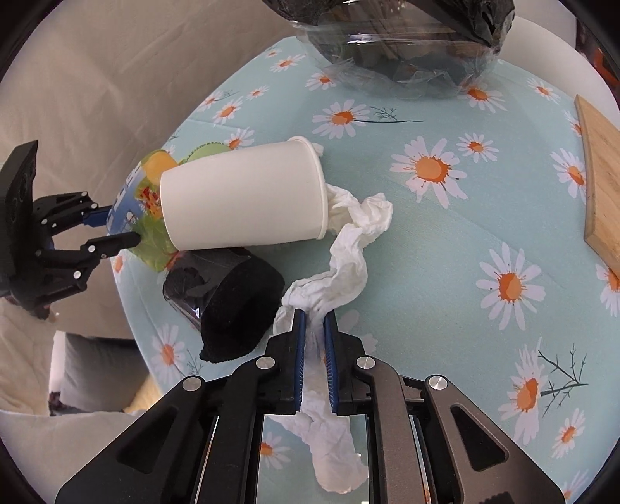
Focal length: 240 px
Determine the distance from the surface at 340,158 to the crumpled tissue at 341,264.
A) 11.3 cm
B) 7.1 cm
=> A
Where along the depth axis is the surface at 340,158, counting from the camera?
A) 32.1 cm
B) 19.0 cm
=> B
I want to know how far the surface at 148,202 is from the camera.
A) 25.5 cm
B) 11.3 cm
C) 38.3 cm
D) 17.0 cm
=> D
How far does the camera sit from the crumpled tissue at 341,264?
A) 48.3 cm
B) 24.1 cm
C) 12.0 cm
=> C
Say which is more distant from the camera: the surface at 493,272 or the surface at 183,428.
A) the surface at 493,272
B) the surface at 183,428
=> A
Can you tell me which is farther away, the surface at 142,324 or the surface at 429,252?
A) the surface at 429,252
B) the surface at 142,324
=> B
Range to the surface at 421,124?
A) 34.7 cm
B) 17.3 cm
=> B
